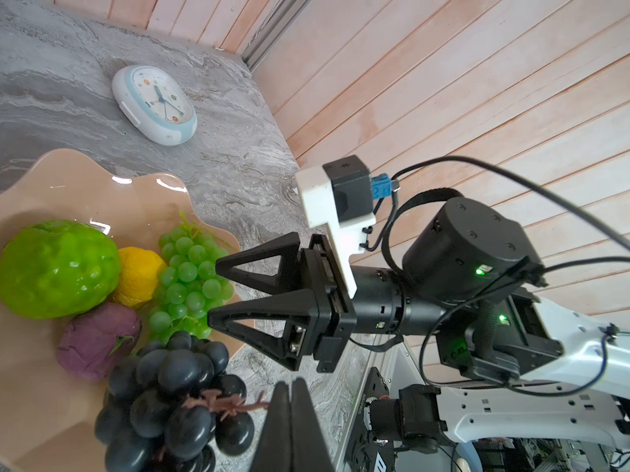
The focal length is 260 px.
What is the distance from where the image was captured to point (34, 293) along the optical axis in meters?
0.159

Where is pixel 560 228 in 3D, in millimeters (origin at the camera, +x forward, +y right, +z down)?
(594, 497, -14)

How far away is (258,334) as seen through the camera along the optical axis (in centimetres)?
20.3

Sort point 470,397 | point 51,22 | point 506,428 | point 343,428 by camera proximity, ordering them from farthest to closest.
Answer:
point 343,428 → point 470,397 → point 506,428 → point 51,22

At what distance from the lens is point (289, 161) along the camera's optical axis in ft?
2.093

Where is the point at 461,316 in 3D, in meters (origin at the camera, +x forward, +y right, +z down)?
(0.242, 0.125, 0.066)

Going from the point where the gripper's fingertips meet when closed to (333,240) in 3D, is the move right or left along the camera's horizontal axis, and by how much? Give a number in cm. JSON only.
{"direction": "right", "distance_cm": 2.2}

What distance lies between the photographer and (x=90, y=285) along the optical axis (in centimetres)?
17.8

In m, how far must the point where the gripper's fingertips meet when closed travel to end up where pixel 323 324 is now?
0.094

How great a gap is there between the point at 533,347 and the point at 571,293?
530mm

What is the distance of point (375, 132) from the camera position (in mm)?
659

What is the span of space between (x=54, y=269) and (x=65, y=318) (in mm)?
72

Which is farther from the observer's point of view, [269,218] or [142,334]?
[269,218]

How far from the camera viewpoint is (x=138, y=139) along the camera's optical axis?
337 millimetres

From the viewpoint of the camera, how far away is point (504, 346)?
9.28 inches

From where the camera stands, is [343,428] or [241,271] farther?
[343,428]

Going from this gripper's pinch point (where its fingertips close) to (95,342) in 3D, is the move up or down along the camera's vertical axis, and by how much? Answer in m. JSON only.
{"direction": "down", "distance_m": 0.023}

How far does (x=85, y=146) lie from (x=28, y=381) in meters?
0.230

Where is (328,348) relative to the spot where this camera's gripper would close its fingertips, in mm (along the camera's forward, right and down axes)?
(102, 19, 24)

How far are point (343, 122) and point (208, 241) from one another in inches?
20.27

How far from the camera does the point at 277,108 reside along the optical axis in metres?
0.725

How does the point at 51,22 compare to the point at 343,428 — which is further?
the point at 343,428

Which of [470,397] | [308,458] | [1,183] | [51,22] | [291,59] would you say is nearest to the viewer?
[308,458]

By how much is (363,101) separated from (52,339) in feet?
2.201

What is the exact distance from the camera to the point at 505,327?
0.245 metres

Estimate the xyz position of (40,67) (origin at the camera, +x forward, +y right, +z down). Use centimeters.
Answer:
(27.1, -30.6, -17.7)

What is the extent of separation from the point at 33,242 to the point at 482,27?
2.376 feet
